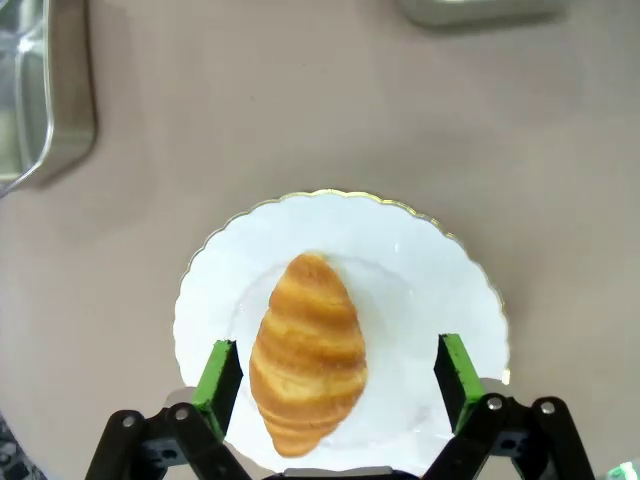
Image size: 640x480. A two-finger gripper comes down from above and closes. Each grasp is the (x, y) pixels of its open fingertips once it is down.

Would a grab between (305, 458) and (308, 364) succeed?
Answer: No

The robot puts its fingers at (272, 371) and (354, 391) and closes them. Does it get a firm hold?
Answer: No

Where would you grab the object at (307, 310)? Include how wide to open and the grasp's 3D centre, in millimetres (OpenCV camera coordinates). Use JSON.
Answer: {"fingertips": [[245, 364], [386, 375]], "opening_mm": 90, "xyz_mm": [-5, 76, 213]}

